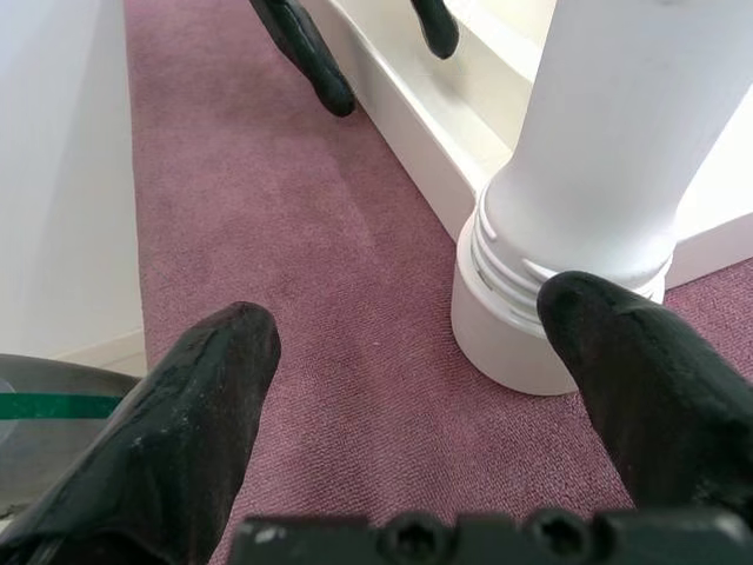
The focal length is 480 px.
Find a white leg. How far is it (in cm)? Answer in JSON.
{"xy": [641, 81], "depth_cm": 8.1}
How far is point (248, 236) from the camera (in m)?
0.226
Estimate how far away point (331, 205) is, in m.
0.234
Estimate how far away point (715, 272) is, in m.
0.181
